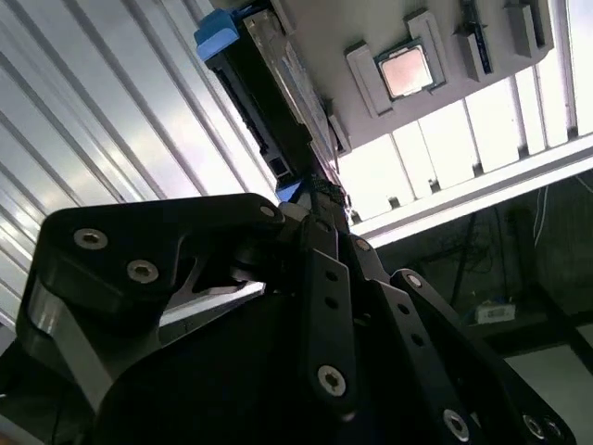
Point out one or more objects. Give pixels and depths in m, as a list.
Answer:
- small square silver chip (408, 73): 0.274 m
- disk (270, 103): 0.154 m

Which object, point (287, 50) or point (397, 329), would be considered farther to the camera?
point (287, 50)

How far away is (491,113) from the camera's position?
1.006 ft

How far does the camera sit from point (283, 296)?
9.0cm

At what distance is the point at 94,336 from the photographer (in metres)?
0.067

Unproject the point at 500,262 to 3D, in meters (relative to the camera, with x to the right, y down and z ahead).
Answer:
(0.791, 0.162, 1.402)

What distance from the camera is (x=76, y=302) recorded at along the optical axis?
2.71 inches

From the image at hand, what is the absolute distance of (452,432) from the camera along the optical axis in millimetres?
62

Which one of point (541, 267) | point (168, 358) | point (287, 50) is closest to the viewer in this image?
point (168, 358)

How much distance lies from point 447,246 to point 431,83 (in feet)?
3.908

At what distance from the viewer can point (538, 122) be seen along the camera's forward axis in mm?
310

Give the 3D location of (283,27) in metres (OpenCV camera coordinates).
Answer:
(-0.008, -0.135, 0.256)

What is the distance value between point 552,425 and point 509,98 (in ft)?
0.958

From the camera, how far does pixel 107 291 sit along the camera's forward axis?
66 millimetres

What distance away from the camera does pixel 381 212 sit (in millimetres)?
362

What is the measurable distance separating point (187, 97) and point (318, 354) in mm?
288

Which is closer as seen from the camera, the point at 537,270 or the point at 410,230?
the point at 410,230

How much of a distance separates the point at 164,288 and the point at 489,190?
1.139 ft
